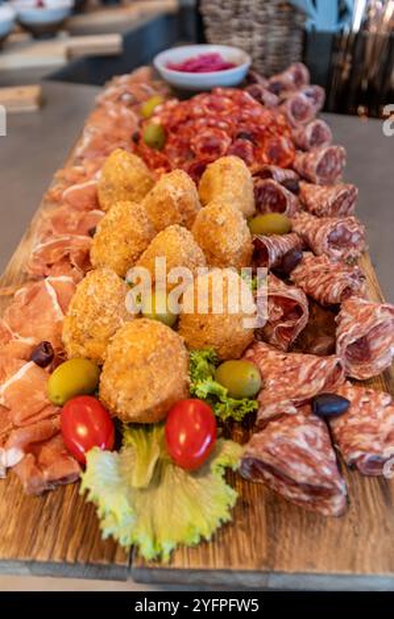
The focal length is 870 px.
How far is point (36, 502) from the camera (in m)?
0.491
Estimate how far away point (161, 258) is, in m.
0.567
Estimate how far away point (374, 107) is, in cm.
100.3
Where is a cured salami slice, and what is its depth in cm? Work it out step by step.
Location: (297, 462)
Opposite edges: (262, 430), (344, 509)
Size in pixels = sqrt((344 - 262)^2 + (509 - 430)^2) = 114 px
True size: about 6.4 cm
Depth = focal length * true size / size in pixels = 870 * 6.4 / 114 = 48.8 cm
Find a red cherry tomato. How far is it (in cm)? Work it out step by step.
Location: (190, 432)
Opposite edges: (187, 469), (193, 399)
Size in pixels = sqrt((193 - 187)^2 + (469 - 399)^2) = 70 px
True size: about 3.9 cm
Depth = focal length * true size / size in pixels = 870 * 3.9 / 70 = 48.5 cm
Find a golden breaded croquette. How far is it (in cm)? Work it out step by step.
Location: (144, 372)
Opposite edges: (131, 422), (158, 322)
Size in pixels = sqrt((158 - 131)^2 + (422 - 322)^2) = 104 px
True size: about 6.0 cm
Depth = focal length * true size / size in pixels = 870 * 6.0 / 104 = 50.2 cm
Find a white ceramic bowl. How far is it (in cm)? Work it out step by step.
Location: (202, 77)
Opposite edges: (156, 67), (249, 65)
Size in pixels = sqrt((249 - 156)^2 + (67 - 65)^2) = 93 px
True size: about 10.0 cm
Depth = focal length * true size / size in pixels = 870 * 10.0 / 93 = 93.5 cm
